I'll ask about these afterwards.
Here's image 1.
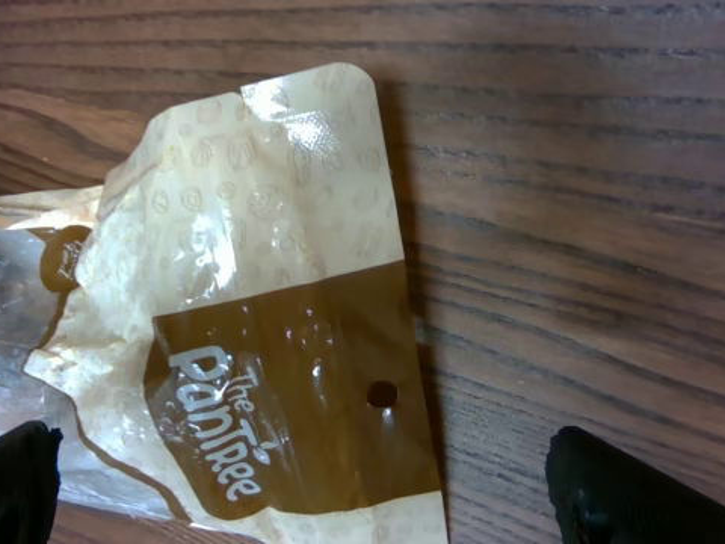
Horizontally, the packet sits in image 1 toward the left.
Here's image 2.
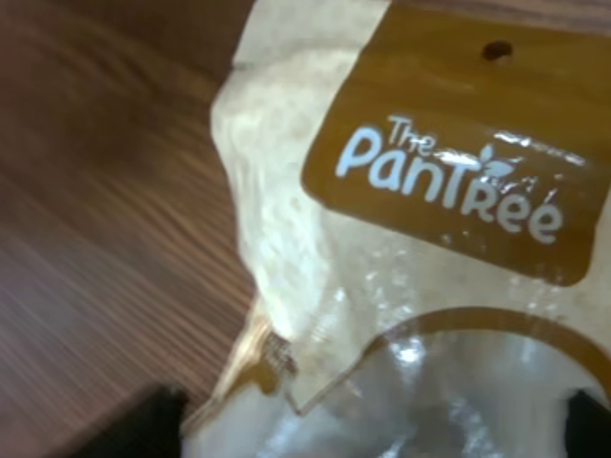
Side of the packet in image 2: right.
